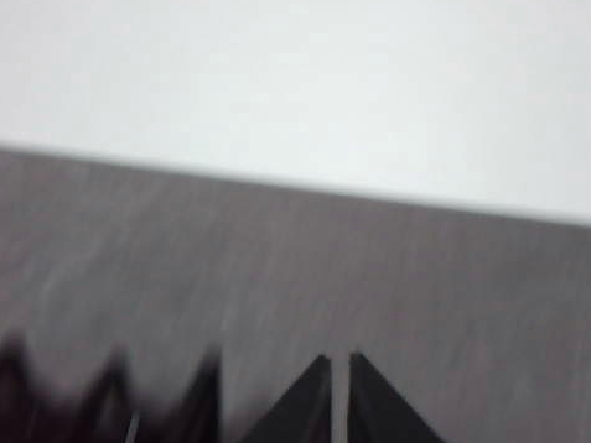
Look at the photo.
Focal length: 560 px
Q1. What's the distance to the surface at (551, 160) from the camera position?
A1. 0.638 metres, roughly.

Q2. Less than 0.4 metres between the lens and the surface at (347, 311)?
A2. no

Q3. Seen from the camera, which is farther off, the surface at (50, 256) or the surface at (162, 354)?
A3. The surface at (50, 256), it's more distant.

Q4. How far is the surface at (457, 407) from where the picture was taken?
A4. 0.400 metres.

